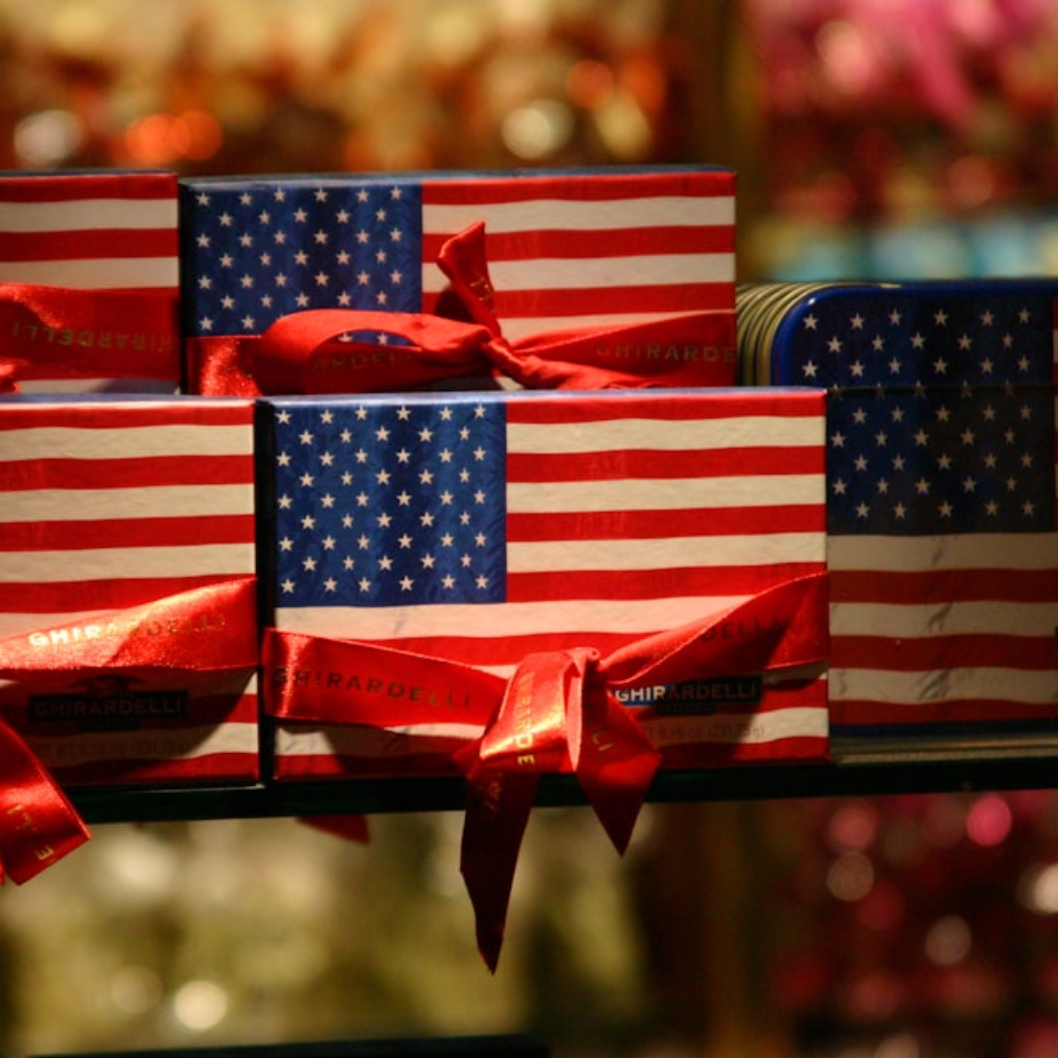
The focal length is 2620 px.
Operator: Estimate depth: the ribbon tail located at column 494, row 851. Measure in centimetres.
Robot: 88.4 centimetres
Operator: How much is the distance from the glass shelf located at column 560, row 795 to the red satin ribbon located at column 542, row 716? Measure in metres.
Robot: 0.048 metres
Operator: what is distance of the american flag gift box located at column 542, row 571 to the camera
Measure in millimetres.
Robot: 896 millimetres
